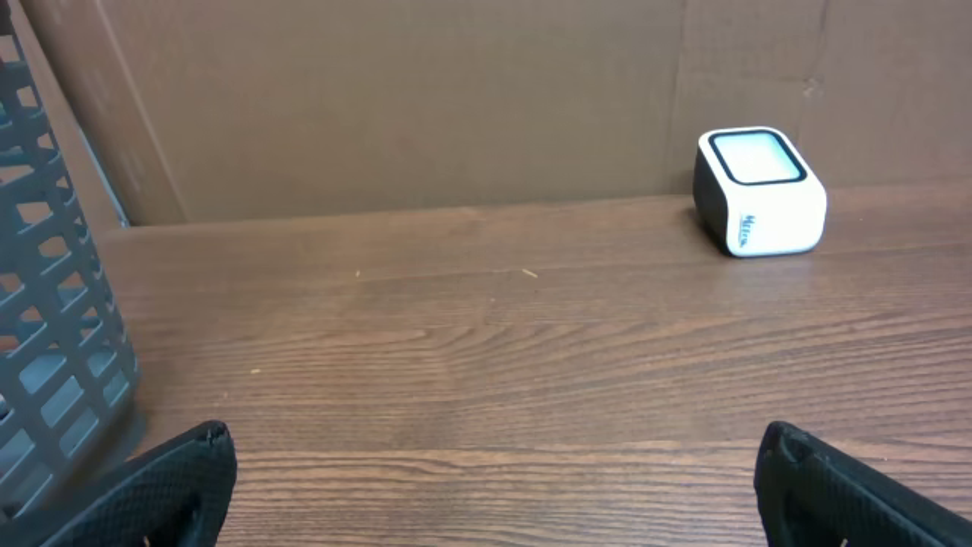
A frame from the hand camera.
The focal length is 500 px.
How far do I shift left or right to line up with the grey basket at (69,371)? In m, please. Round it. left by 0.22
the depth at the grey basket at (69,371)? In m, please. Round it. Digits only. 0.26
